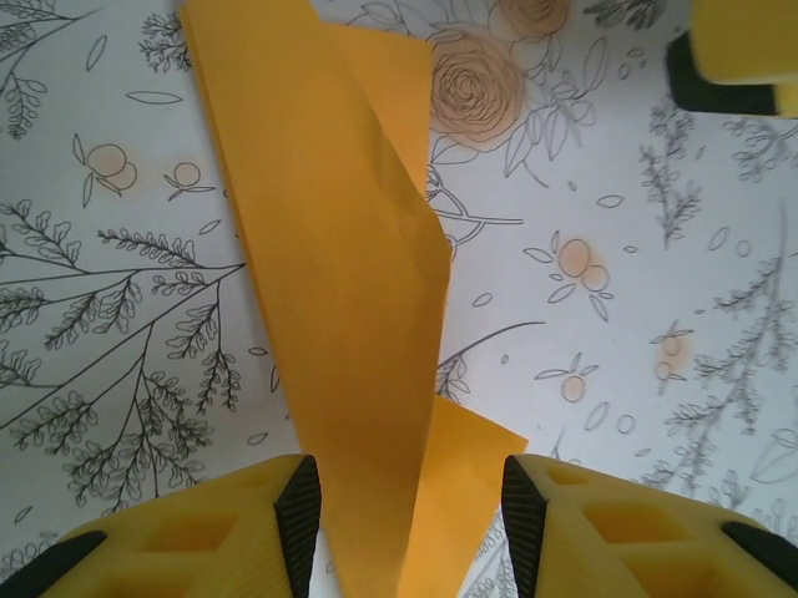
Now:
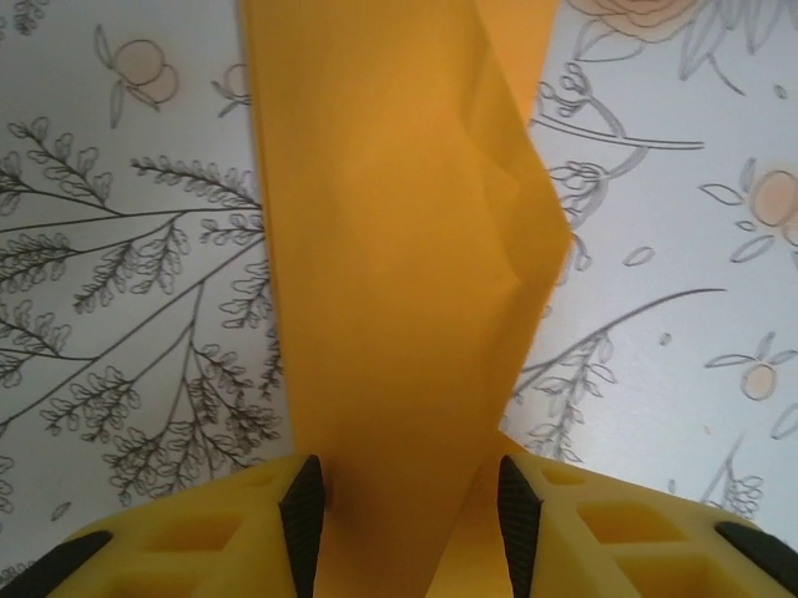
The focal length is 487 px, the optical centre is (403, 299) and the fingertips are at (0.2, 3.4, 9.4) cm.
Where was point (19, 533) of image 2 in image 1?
out of view
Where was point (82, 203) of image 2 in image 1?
[56, 264]
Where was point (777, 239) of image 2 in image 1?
[578, 286]
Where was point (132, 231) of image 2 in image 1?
[96, 285]
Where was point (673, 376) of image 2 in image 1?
[512, 386]
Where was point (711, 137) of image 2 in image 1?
[528, 216]
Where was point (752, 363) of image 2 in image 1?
[567, 375]
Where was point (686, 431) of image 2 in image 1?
[524, 428]
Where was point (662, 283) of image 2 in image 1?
[500, 318]
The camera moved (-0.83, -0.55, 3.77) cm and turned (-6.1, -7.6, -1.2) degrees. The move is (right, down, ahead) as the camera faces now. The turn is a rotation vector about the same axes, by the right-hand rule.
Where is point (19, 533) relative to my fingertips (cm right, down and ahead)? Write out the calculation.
Match in image 1: out of view, so can't triangulate
Depth ≈ 9.9 cm
Right of the camera = (x - centre x) · depth / focal length = (19 - 403) · 9.9 / 487 = -7.8 cm
Down from the camera = (y - centre y) · depth / focal length = (533 - 299) · 9.9 / 487 = 4.8 cm
Offset = (right, down, depth) - fingertips = (-7.8, 4.8, 9.9) - (0.2, 3.4, 9.4) = (-8.0, 1.4, 0.5) cm
Would closing now pinch that exact spot? no
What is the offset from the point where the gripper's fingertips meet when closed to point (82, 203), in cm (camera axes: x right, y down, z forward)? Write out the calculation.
Match in image 1: (56, 264)
Lens distortion: small
With the camera's turn undone = (56, 264) rotated by (6.1, 7.6, 1.2) degrees = (143, 210)
Disparity in x = 143 - 82 = 61 px
Pixels from centre = 143 - 403 = -260 px
Depth = (focal length · move right - pixels from centre · move ahead) / disparity = (487 · (-0.83) - (-260) · 3.77) / 61 = (-404.21 - (-980.2)) / 61 = 575.99 / 61 = 9.4 cm
Right of the camera = (x - centre x) · depth / focal length = (82 - 403) · 9.4 / 487 = -6.2 cm
Down from the camera = (y - centre y) · depth / focal length = (203 - 299) · 9.4 / 487 = -1.9 cm
Offset = (right, down, depth) - fingertips = (-6.2, -1.9, 9.4) - (0.2, 3.4, 9.4) = (-6.4, -5.3, 0.0) cm
Would closing now pinch that exact spot? no
